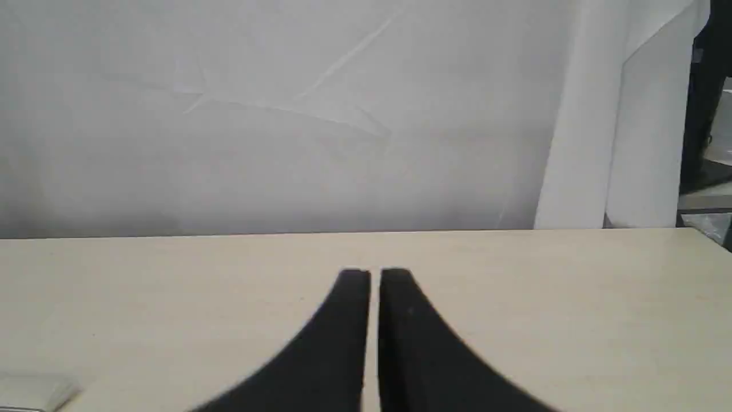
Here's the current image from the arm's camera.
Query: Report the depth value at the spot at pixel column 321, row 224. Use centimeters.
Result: approximately 73.6 cm
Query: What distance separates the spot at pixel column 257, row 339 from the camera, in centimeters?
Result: approximately 47.5 cm
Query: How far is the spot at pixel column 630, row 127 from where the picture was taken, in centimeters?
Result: approximately 67.2 cm
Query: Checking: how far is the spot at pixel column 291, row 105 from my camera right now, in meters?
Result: approximately 0.670 m
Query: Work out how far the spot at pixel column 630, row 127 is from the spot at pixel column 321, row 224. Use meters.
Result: approximately 0.434 m
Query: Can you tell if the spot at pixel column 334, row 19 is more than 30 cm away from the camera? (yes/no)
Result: yes
